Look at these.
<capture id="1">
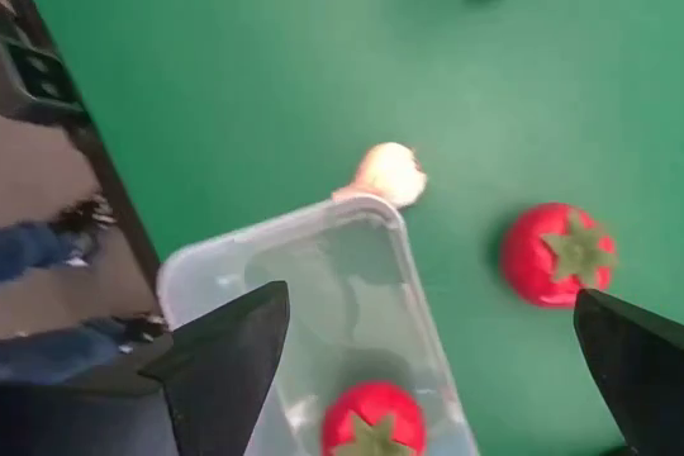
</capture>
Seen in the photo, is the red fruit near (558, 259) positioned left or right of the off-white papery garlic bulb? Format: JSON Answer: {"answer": "right"}
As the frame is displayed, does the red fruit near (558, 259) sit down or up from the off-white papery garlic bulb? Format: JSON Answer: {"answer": "down"}
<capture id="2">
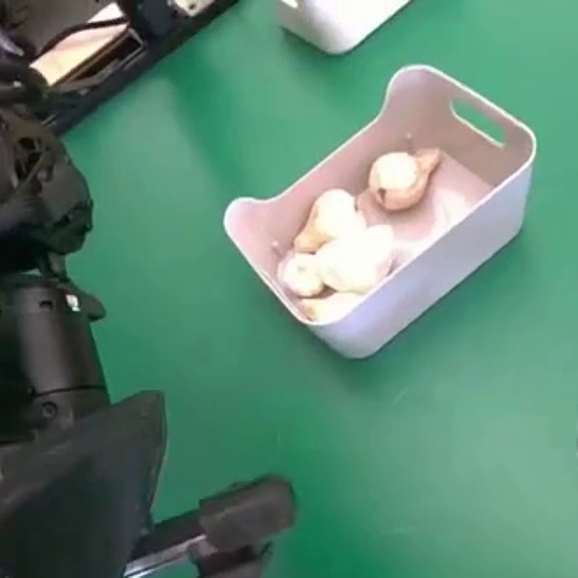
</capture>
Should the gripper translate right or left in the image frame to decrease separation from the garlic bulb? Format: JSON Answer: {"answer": "right"}
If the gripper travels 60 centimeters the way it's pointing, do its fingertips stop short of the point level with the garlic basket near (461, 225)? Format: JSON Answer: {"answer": false}
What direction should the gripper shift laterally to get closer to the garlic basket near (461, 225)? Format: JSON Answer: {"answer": "right"}
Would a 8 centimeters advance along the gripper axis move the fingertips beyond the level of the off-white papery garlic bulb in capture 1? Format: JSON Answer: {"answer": false}
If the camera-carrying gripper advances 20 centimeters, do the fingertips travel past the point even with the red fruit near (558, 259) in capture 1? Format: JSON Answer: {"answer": true}
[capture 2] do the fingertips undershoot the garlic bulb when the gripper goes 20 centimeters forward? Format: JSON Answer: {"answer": true}
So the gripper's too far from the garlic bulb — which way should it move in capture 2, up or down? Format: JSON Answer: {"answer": "up"}
